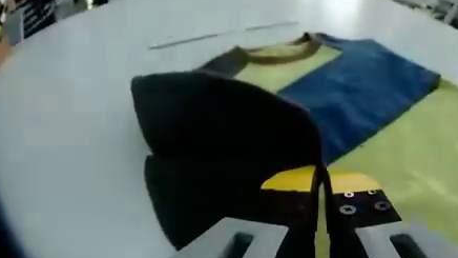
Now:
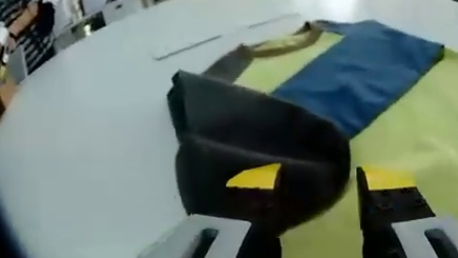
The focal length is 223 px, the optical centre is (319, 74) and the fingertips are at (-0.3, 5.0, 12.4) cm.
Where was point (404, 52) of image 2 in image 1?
[400, 77]
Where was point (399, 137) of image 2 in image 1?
[383, 165]
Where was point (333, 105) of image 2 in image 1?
[321, 123]
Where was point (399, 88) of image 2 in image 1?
[389, 114]
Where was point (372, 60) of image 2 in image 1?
[366, 81]
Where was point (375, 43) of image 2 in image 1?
[371, 64]
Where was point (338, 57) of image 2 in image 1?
[333, 74]
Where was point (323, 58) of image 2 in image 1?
[317, 73]
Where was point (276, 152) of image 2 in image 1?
[259, 163]
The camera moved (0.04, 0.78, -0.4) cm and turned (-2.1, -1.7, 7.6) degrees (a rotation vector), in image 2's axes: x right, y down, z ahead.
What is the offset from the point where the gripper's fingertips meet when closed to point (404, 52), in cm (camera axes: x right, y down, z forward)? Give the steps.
In image 1: (400, 77)
Lens distortion: small
Without the rotation = (400, 77) rotated by (2.1, 1.7, -7.6) degrees = (407, 58)
Parallax in y = 58 - 52 = 6 px, too small to triangulate
Depth ≈ 27.7 cm
Right of the camera ≈ 11.3 cm
Down from the camera ≈ -2.9 cm
From the fingertips = (right, down, depth) - fingertips = (11.3, -2.9, 27.7) - (-0.3, 5.0, 12.4) = (11.6, -7.9, 15.3) cm
Would the fingertips close on that exact spot? no
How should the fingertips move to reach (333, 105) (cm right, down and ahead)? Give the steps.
In image 1: (321, 123)
Lens distortion: small
Without the rotation = (321, 123) rotated by (2.1, 1.7, -7.6) degrees = (333, 113)
Parallax in y = 113 - 105 = 8 px, too small to triangulate
Depth ≈ 20.3 cm
Right of the camera = (x - centre x) × depth / focal length = (333 - 319) × 20.3 / 223 = 1.3 cm
Down from the camera = (y - centre y) × depth / focal length = (105 - 74) × 20.3 / 223 = 2.8 cm
From the fingertips = (right, down, depth) - fingertips = (1.3, 2.8, 20.3) - (-0.3, 5.0, 12.4) = (1.6, -2.2, 7.9) cm
Would the fingertips close on that exact spot? no
